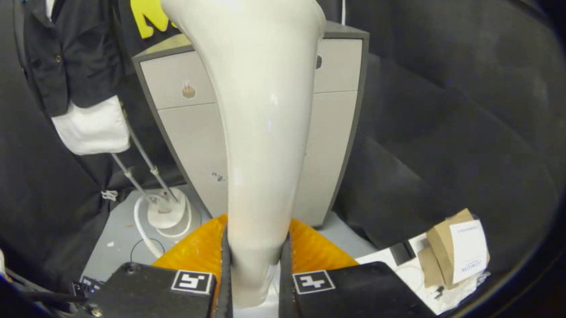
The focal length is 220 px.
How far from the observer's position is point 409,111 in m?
0.609

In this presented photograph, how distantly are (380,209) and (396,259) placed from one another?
1.538 ft

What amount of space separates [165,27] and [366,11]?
0.803 metres

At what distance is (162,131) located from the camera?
50.4 centimetres

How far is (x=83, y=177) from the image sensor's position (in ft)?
3.166

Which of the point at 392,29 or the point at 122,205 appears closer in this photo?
the point at 392,29

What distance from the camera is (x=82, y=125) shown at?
0.405 m

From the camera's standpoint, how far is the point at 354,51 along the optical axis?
14.51 inches

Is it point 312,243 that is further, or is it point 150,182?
point 150,182

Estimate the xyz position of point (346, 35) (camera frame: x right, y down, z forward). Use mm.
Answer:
(130, -261, 336)

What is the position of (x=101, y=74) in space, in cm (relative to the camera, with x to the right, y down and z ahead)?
(-45.0, -22.5, 35.2)

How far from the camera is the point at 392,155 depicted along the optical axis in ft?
2.454

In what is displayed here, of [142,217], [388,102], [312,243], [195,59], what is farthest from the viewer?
[142,217]

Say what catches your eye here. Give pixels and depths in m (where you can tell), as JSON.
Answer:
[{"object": "black shirt", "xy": [74, 36]}, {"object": "white garment", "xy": [93, 128], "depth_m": 0.423}, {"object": "cardboard box", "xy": [455, 251]}]

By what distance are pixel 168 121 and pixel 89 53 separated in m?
0.314

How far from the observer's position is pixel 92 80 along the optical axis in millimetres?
346

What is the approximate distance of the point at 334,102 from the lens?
0.472 m

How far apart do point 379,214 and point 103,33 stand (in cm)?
123.7
